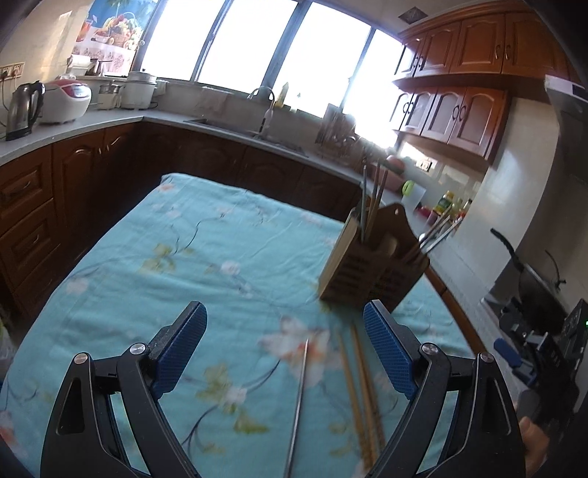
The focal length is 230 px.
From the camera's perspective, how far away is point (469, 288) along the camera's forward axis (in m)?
0.53

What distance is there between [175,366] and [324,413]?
20.6 cm

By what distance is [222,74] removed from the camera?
1527 millimetres

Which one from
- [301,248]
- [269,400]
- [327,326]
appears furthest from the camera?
[301,248]

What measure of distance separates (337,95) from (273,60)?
24.96 inches

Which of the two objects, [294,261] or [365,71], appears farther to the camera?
[365,71]

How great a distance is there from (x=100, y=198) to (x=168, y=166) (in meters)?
0.48

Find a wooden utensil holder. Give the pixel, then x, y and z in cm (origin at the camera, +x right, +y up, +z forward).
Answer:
(371,265), at (13.3, -3.5, 32.2)

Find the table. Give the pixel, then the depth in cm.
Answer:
(184,250), 34.0 cm

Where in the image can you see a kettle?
[20,110]

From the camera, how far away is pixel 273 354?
24.7 centimetres

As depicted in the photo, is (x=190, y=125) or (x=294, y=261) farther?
(x=190, y=125)

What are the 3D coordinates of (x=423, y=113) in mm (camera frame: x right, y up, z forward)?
(961, 879, 1153)

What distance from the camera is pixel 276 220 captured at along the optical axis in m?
0.55

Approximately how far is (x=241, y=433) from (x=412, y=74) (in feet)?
6.40

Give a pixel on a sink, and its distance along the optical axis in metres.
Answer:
(257, 129), 1.615 metres

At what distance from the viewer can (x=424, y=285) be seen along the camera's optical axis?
54.8cm

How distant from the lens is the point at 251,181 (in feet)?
4.31

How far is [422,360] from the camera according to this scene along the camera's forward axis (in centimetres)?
6.2

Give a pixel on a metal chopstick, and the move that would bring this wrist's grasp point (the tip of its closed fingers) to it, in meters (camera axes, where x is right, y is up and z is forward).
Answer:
[298, 401], offset (0.017, -0.138, 0.071)

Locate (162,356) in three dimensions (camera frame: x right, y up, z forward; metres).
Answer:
(-0.043, -0.041, 0.065)

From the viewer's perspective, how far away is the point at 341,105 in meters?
1.69
